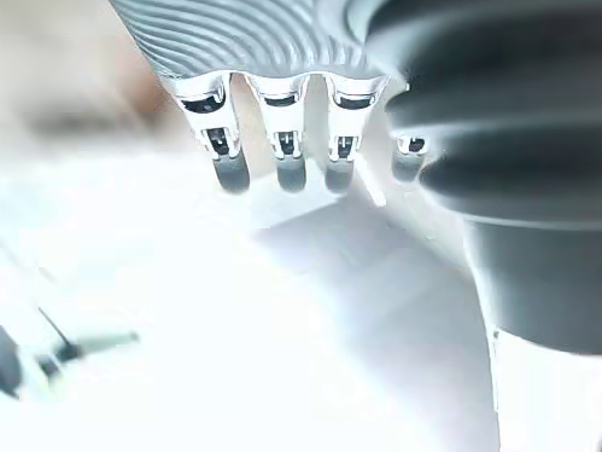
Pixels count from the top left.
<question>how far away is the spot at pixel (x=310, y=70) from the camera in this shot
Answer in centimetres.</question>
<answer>9.1 cm</answer>
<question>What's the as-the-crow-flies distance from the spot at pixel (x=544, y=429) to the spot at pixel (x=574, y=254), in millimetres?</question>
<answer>40 mm</answer>
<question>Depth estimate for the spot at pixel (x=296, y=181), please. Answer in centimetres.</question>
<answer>19.5 cm</answer>
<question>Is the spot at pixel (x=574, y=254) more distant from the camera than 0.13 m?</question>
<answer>no</answer>
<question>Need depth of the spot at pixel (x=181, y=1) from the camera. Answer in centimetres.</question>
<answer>8.0 cm</answer>
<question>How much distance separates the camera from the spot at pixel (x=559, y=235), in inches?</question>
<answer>2.3 in</answer>
